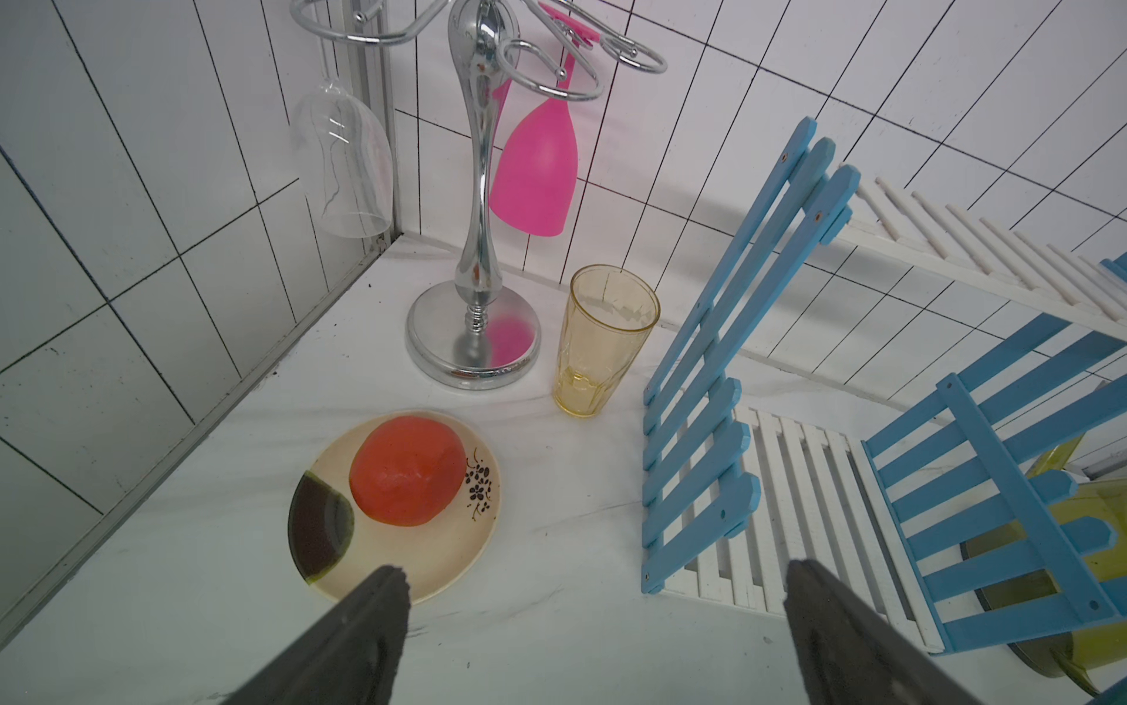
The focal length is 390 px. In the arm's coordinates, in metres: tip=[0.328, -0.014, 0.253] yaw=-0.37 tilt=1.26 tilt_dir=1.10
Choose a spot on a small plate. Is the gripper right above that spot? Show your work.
Small plate: at (342, 544)
Where the gripper would land: (471, 695)
Gap right in the picture ≈ -0.109 m
Gap up in the picture ≈ 0.078 m
Picture right, in the arm's axes = (cos(yaw), sin(yaw)) = (cos(-0.37), sin(-0.37)) = (0.932, -0.362)
Picture up, in the arm's axes = (-sin(yaw), cos(yaw)) = (0.362, 0.932)
Move = gap right × picture right + gap up × picture up = -0.109 × (0.932, -0.362) + 0.078 × (0.362, 0.932) = (-0.073, 0.112) m
Goal = tip + move = (0.328, -0.014) + (-0.073, 0.112) = (0.255, 0.098) m
Length of the move = √((-0.073)² + 0.112²) = 0.134 m
Lined up (within 0.02 m)? 0.134 ≥ 0.02, so no
